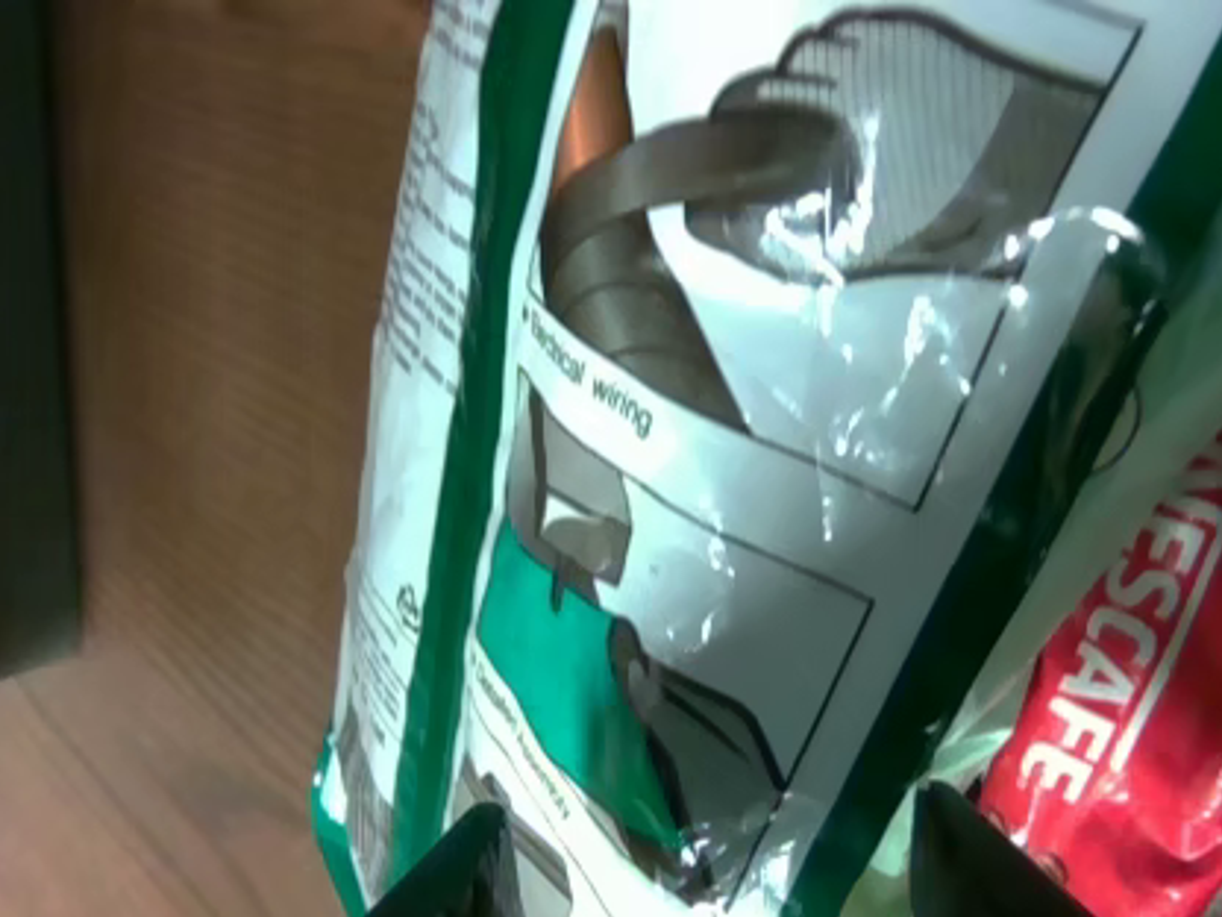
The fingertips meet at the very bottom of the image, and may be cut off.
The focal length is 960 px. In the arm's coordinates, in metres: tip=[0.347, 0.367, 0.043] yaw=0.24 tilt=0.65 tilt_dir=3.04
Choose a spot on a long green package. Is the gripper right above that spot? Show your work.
Long green package: pixel (800, 236)
Spot straight below the gripper: (691, 872)
Gap right in the picture ≈ 0.012 m
Gap up in the picture ≈ 0.061 m
Picture right, in the arm's axes = (cos(yaw), sin(yaw)) = (cos(0.24), sin(0.24)) = (0.971, 0.238)
Picture up, in the arm's axes = (-sin(yaw), cos(yaw)) = (-0.238, 0.971)
Move = gap right × picture right + gap up × picture up = 0.012 × (0.971, 0.238) + 0.061 × (-0.238, 0.971) = (-0.003, 0.062) m
Target = tip + move = (0.347, 0.367) + (-0.003, 0.062) = (0.344, 0.429) m
Distance to move = √((-0.003)² + 0.062²) = 0.062 m
Lined up (within 0.02 m)? 0.062 ≥ 0.02, so no
